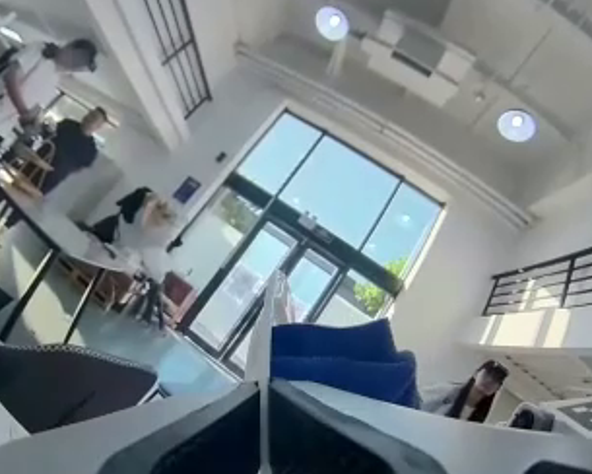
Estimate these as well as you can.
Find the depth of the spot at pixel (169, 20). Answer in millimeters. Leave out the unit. 3253
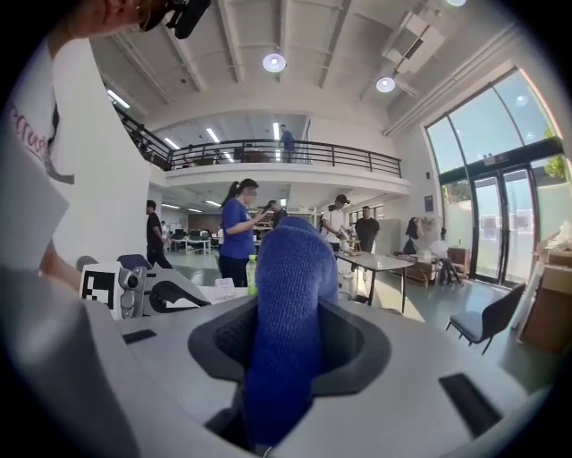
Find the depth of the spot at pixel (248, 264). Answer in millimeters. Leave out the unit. 656
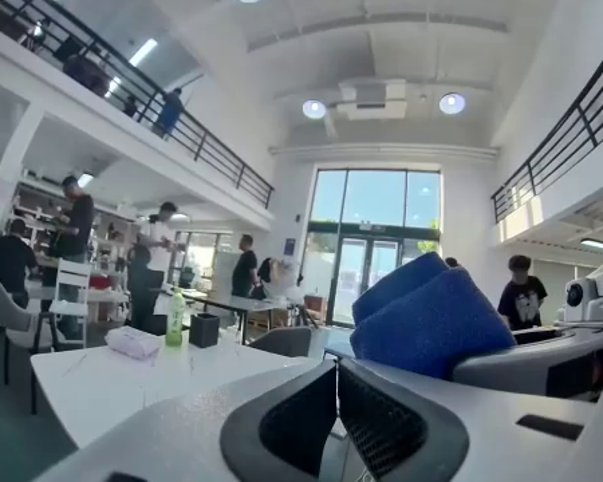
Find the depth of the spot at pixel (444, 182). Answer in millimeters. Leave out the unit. 4342
